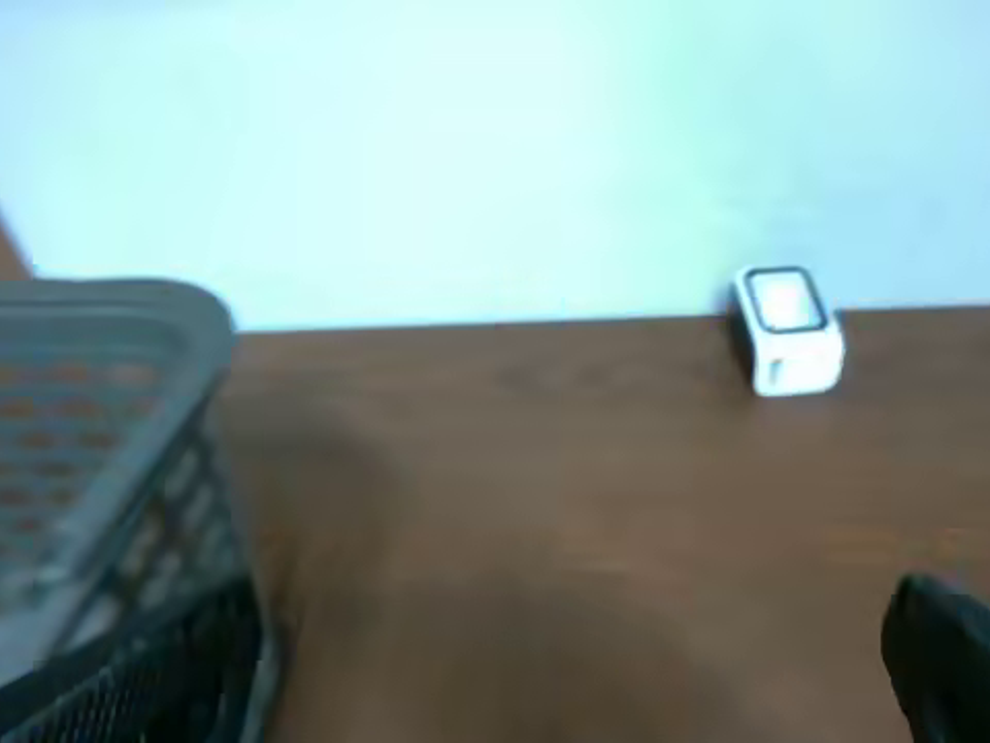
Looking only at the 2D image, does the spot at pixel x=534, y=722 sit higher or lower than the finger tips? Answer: lower
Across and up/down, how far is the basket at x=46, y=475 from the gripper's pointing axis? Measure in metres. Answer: left: 0.286 metres; down: 0.139 metres
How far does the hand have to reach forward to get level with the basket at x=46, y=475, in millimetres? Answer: about 232 millimetres
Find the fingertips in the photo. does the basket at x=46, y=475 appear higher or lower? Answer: higher
